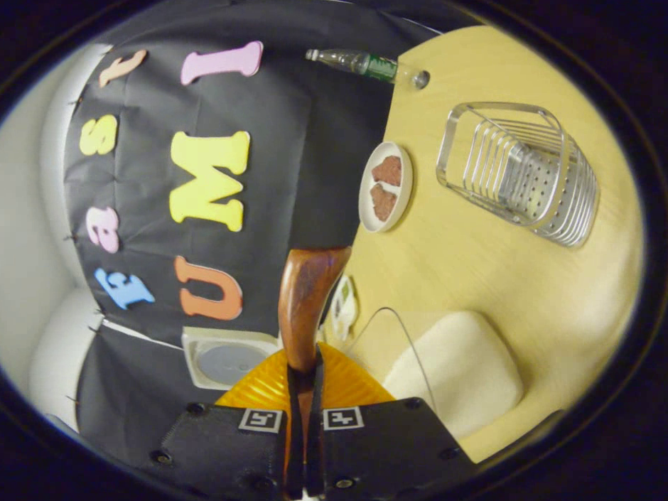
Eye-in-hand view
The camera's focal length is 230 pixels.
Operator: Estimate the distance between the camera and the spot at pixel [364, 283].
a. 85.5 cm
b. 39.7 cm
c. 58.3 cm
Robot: c. 58.3 cm
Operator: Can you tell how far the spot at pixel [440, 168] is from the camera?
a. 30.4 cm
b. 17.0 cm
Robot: a. 30.4 cm
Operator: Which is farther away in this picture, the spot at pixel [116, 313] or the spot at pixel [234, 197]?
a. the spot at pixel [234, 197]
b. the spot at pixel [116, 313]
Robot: b. the spot at pixel [116, 313]
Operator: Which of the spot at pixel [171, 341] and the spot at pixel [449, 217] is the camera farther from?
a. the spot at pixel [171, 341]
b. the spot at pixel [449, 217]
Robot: a. the spot at pixel [171, 341]
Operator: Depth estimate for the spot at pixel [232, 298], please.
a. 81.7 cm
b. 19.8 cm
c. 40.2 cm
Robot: a. 81.7 cm
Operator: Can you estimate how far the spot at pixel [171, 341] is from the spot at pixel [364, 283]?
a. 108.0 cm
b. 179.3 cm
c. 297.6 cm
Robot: a. 108.0 cm
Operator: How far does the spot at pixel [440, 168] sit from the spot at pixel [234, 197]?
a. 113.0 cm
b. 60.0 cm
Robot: b. 60.0 cm
